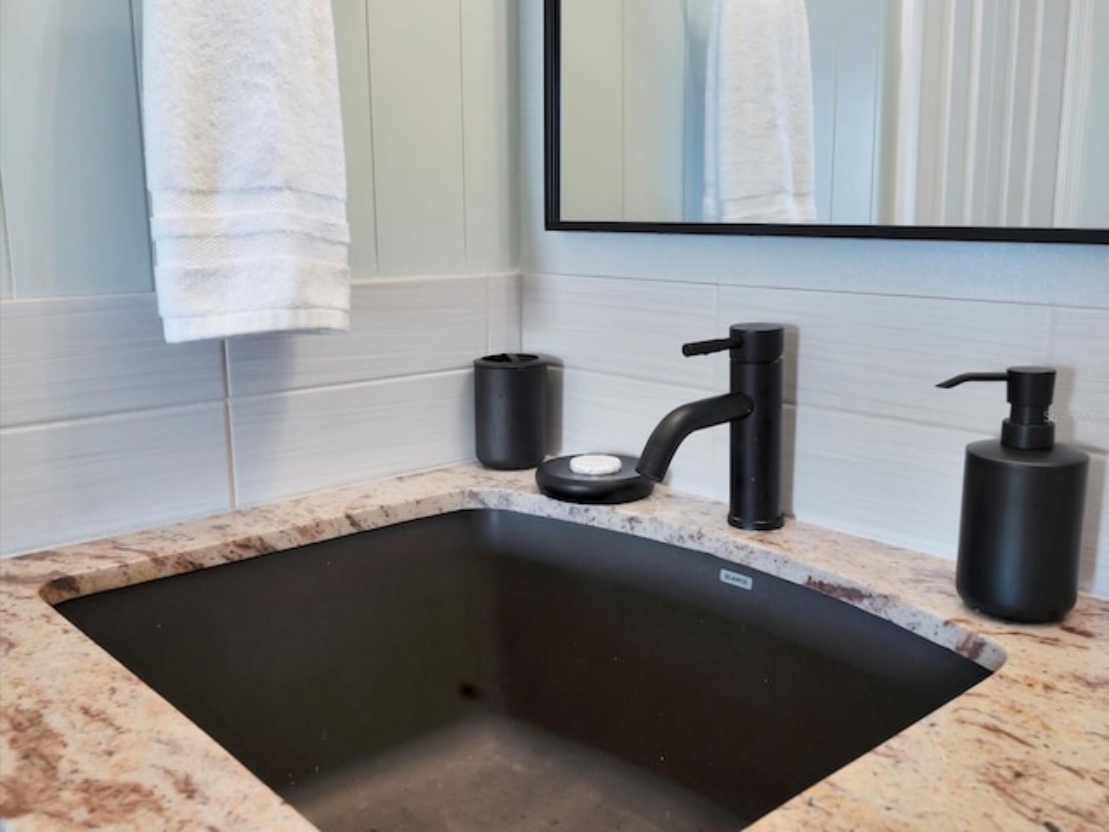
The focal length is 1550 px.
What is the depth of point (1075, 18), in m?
1.130
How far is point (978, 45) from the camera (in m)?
1.180
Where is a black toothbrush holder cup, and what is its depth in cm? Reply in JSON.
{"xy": [510, 409], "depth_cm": 147.4}
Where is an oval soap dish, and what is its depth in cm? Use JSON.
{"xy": [593, 479], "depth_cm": 138.4}
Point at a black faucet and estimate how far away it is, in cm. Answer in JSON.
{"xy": [744, 420], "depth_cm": 129.3}
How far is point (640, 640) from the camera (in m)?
1.351
